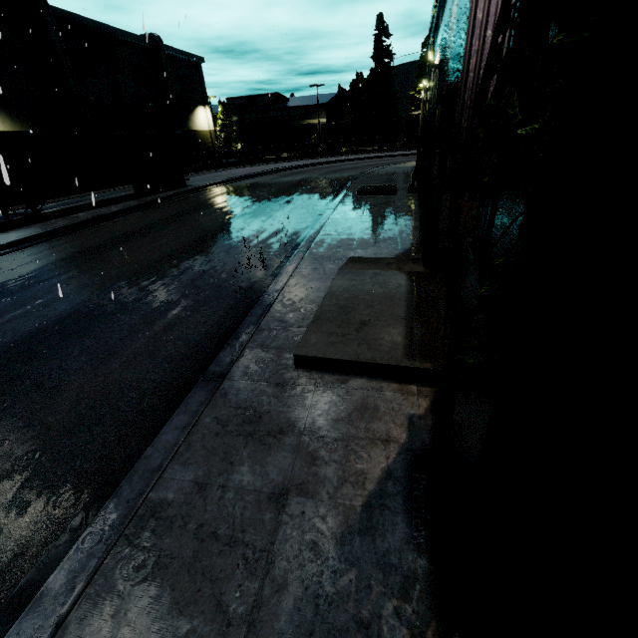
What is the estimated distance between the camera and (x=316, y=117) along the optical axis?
57.2 metres

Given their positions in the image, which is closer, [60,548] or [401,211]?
[60,548]

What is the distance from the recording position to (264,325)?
549cm

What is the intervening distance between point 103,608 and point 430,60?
27.8m

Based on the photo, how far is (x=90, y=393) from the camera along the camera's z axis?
463cm

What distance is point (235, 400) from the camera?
3943 mm

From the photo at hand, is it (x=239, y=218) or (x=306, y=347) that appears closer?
(x=306, y=347)

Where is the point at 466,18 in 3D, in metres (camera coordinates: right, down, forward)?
(2.21, -4.51, 4.79)

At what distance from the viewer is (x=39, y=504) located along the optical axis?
10.5ft

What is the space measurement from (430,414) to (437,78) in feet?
38.5

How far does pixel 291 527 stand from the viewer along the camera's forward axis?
2.61 m

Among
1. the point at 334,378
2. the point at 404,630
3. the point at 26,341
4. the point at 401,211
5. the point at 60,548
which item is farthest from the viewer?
the point at 401,211

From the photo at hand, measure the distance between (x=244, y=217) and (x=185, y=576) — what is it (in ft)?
46.1

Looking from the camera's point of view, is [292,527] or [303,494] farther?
[303,494]

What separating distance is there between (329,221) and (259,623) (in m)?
11.2

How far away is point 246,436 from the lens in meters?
3.45

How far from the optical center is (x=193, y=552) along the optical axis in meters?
2.50

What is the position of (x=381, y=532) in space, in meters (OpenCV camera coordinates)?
(0.50, 1.70, 2.54)

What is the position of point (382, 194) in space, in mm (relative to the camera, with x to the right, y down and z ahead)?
(3178, -6231, 16016)

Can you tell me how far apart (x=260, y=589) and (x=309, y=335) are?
9.74ft

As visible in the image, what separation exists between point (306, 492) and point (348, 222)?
10.0 meters

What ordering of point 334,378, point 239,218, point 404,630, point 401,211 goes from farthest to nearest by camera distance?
1. point 239,218
2. point 401,211
3. point 334,378
4. point 404,630

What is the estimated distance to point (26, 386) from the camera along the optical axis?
15.9ft
